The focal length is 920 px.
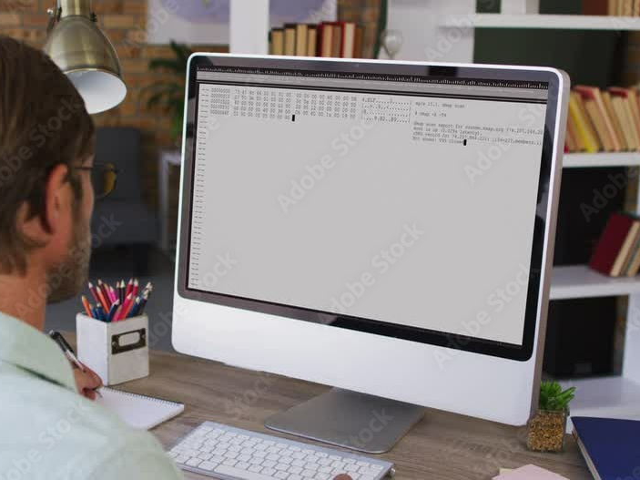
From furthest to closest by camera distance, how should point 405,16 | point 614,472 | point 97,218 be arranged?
point 97,218
point 405,16
point 614,472

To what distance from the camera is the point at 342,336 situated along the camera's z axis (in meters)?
1.32

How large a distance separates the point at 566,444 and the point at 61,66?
3.17 ft

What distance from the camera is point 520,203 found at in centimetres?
120

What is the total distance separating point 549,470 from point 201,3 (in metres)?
5.26

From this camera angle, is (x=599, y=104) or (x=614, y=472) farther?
(x=599, y=104)

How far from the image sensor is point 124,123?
607cm

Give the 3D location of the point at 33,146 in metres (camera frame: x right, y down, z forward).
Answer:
(-0.26, -0.09, 0.83)

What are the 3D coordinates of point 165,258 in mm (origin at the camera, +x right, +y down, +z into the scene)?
(-993, 117, 5859)

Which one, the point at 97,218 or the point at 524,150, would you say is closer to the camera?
the point at 524,150

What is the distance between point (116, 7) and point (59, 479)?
5.60 m

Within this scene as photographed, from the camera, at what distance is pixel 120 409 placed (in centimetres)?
136

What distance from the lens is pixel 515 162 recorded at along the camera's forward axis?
3.92ft

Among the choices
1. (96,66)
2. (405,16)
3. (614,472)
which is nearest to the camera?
(614,472)

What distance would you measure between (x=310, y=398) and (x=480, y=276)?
37 cm

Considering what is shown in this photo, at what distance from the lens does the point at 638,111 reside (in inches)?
121

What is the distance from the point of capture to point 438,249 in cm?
125

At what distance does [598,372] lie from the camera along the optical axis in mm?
3851

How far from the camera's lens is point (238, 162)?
1362 mm

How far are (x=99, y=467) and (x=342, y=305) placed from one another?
63 centimetres

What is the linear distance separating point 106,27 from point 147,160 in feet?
2.99

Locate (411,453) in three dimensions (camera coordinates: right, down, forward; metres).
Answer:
(0.12, 0.29, 1.25)

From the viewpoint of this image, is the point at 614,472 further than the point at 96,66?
No
